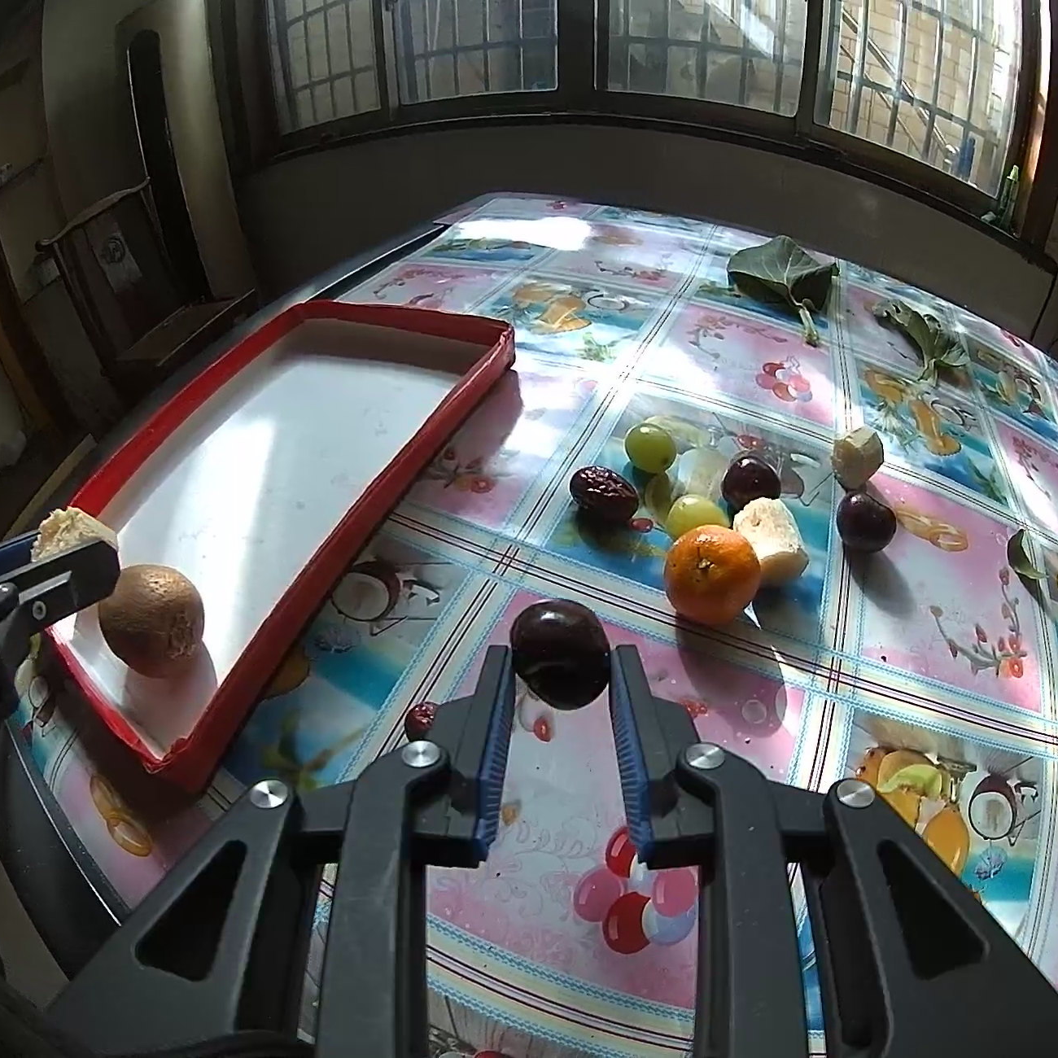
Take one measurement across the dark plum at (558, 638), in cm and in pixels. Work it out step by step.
Real size ≈ 2.9 cm
Edges: (555, 599), (566, 711)
Size in the image = √((566 − 555)² + (711 − 599)²) = 113 px
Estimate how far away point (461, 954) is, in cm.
11.2
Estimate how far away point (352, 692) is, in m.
0.171
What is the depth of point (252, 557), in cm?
20.7
